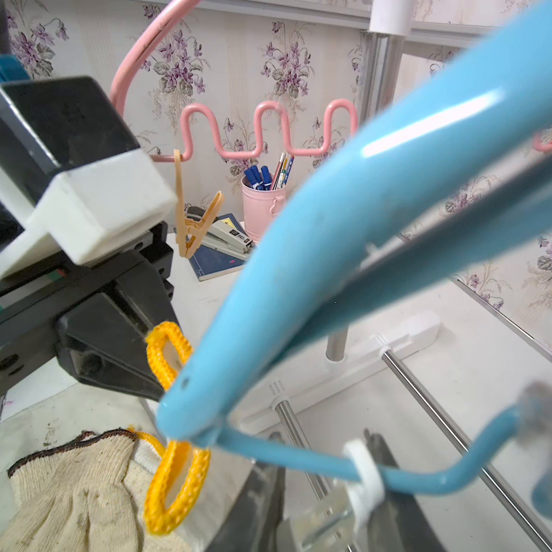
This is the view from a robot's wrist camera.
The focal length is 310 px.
how far ahead along the gripper direction is the beige glove seen at 76,512
Use a full sentence.
Answer: In the pointing direction, the distance still to close between the jaws and the beige glove seen at 76,512 is 84 millimeters.
Looking at the gripper, is the white clip seen at 368,491 off to its left or its right? Use a full sentence.
Answer: To grasp the white clip seen at 368,491, the jaws have to slide right.
Compute the x-y correction (tool frame, no approach) needed to point the gripper at the beige glove seen at 76,512. Use a full sentence.
Answer: Aiming the tool tip at the beige glove seen at 76,512 without moving forward requires 205 millimeters left and 194 millimeters down.
How far into the scene is the white clip seen at 368,491, counting from the camera? Use a full sentence.
Answer: From the lens, the white clip seen at 368,491 is about 72 millimeters away.
